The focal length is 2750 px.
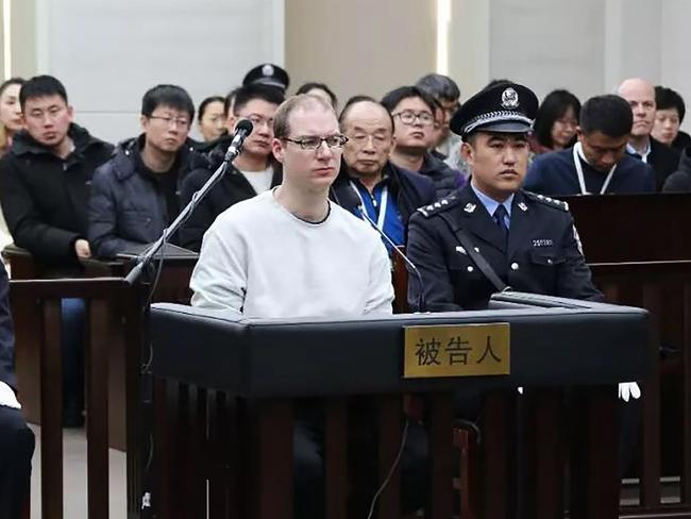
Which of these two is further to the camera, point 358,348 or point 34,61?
point 34,61

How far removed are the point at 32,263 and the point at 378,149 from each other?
2825 millimetres

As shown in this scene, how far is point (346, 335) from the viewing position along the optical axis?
690 centimetres

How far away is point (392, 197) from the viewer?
482 inches

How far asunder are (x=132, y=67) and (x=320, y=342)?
12.7m

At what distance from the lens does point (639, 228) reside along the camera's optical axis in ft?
39.8

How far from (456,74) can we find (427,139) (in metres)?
7.65

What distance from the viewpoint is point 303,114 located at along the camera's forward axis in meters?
8.95

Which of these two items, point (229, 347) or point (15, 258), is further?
point (15, 258)

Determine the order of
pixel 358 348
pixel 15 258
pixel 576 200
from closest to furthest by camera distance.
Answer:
pixel 358 348, pixel 576 200, pixel 15 258

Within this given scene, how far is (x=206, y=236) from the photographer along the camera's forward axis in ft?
29.0

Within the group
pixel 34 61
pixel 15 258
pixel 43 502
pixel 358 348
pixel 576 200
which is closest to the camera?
pixel 358 348

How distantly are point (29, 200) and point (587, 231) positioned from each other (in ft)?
12.4

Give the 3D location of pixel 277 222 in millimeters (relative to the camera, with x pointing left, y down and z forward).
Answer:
(216, -117, 8790)

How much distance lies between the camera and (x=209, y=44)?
19.7m

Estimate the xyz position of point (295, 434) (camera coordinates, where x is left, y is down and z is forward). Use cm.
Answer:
(14, 47, 740)

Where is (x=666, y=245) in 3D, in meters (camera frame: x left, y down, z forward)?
(-1.43, -0.06, 12.27)

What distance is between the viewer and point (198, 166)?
42.4 feet

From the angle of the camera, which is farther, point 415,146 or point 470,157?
point 415,146

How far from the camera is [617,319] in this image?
7374 mm

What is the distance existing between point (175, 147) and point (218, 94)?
5.52m

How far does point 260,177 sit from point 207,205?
409mm

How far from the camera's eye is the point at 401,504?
7.35 m
